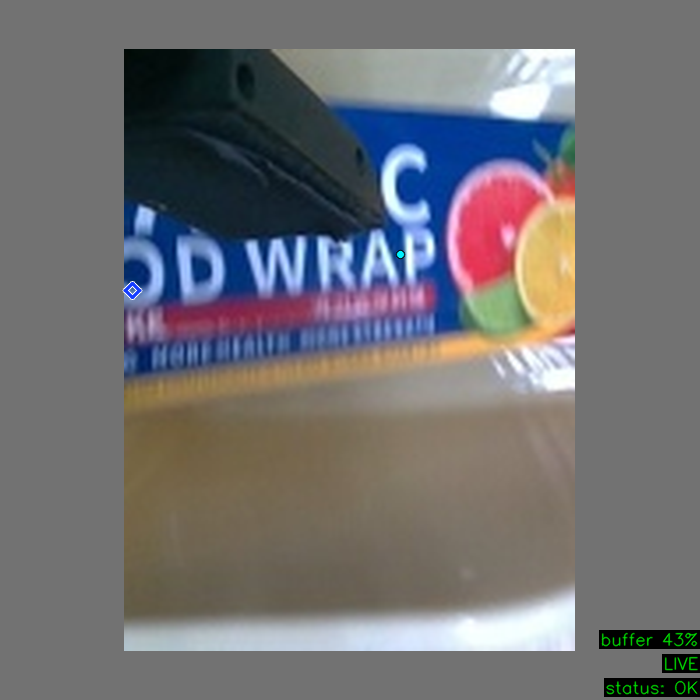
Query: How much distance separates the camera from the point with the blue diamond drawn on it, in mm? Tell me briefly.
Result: Roughly 126 millimetres from the viewpoint.
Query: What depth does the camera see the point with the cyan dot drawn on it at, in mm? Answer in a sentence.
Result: Its depth is about 154 millimetres.
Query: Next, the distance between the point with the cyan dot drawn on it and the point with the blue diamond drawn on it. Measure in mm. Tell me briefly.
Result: Somewhere around 54 millimetres.
